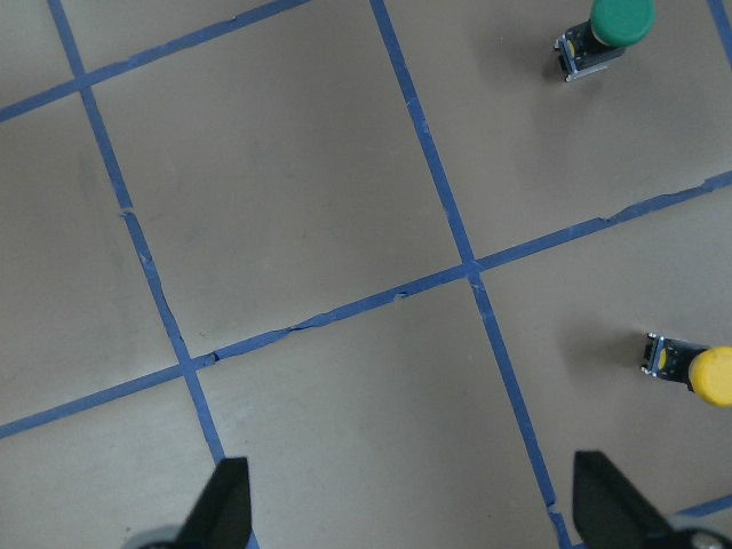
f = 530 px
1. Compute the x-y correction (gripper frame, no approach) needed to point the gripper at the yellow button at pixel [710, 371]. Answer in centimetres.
right 20.3 cm, down 2.2 cm
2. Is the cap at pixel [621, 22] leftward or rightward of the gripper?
right
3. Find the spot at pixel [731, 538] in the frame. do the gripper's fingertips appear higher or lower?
higher
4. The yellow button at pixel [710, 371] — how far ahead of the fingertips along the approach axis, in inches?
6.8 in
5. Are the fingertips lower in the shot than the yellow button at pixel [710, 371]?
yes
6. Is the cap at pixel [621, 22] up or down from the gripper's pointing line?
up
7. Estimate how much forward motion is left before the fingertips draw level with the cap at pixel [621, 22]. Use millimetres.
187 mm
